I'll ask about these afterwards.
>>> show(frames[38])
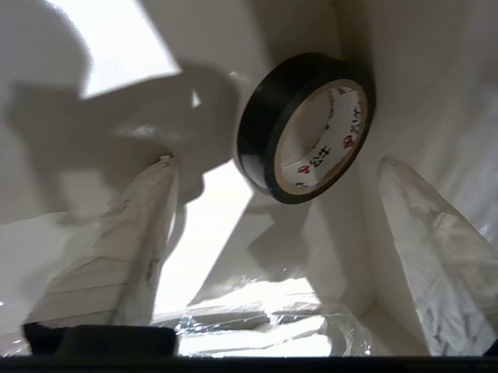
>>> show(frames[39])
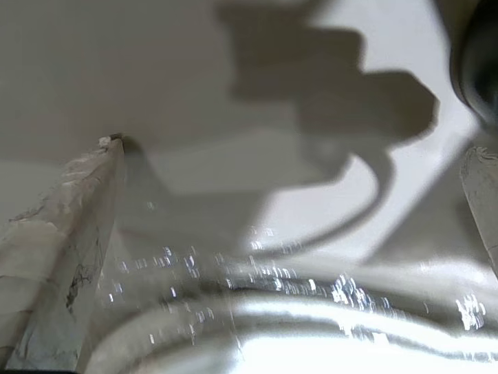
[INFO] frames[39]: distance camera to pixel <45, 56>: 4.8 in.
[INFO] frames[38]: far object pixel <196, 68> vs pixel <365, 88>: Pixel <365, 88>.
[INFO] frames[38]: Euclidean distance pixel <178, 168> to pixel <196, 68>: 1.5 in.
